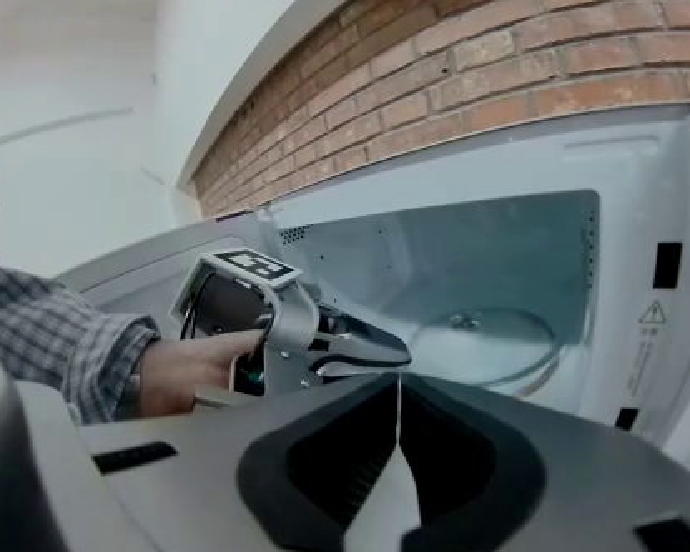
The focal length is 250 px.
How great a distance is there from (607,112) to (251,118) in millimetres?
1105

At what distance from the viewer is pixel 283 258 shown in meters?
0.293

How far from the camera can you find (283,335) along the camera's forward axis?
0.168 meters

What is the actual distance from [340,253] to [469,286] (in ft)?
0.697

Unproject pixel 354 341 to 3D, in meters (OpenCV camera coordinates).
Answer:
(0.007, 0.052, 0.200)

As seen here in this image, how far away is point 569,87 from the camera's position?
0.706ft

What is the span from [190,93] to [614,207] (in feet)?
4.854

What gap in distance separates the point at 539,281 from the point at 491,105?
30.0cm

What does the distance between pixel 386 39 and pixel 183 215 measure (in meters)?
2.032

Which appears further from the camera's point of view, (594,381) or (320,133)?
(320,133)

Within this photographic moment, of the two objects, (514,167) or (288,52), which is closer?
(514,167)

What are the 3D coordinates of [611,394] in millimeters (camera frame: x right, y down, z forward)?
(144, 74, 88)

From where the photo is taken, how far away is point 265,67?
60.7cm

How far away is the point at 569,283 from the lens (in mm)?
262

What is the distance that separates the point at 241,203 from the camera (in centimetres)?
121.8

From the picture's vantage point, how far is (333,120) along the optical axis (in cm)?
58.7

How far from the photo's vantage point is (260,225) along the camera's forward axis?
0.272 metres

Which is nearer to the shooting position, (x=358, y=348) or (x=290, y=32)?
(x=358, y=348)

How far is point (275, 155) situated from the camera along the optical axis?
84.7 cm

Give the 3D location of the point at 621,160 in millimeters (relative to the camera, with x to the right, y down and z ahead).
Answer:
(103, -42, 54)

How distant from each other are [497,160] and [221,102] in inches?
39.89

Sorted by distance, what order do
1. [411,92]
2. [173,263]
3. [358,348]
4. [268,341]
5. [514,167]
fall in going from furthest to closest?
1. [411,92]
2. [173,263]
3. [358,348]
4. [268,341]
5. [514,167]

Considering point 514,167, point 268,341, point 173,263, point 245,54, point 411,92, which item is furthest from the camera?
point 245,54
